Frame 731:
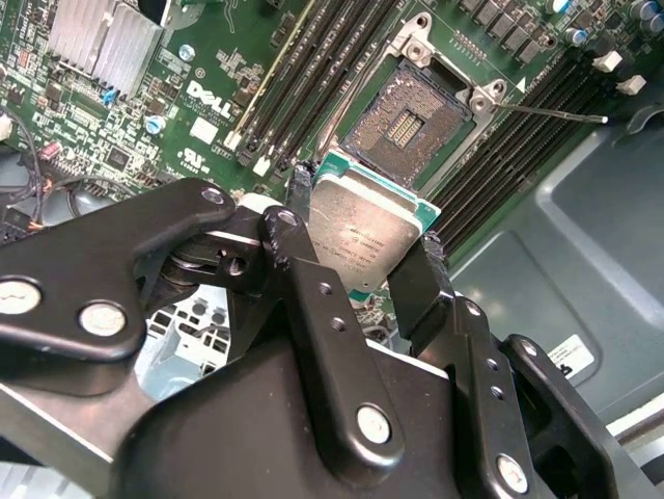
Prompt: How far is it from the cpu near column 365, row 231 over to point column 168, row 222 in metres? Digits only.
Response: 0.07

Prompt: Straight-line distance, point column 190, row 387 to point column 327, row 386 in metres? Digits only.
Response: 0.02

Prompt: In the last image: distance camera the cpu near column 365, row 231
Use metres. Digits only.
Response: 0.15

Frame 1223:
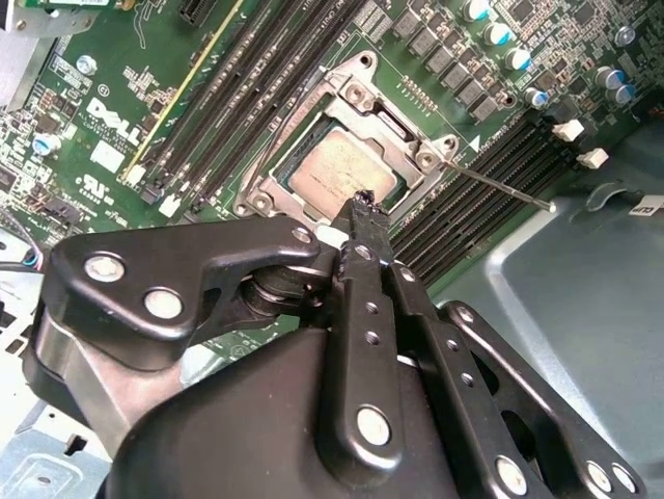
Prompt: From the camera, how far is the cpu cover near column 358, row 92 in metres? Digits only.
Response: 0.18

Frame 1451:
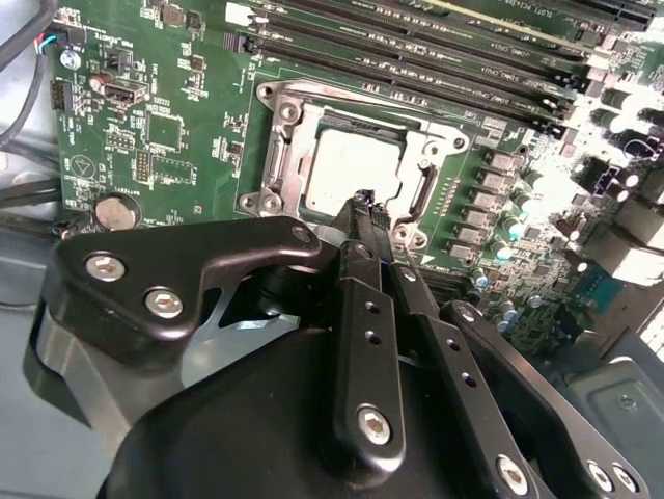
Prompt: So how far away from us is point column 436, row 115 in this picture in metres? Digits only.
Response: 0.19

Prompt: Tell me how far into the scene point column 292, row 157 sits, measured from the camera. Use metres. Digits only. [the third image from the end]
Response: 0.24

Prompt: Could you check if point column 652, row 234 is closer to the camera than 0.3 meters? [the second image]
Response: yes

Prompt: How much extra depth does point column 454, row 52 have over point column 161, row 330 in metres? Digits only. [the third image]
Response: 0.11

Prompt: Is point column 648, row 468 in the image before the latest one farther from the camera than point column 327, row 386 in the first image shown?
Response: yes

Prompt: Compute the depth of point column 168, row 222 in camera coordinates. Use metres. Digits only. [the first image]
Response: 0.09

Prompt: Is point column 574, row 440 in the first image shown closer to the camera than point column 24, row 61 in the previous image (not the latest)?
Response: yes

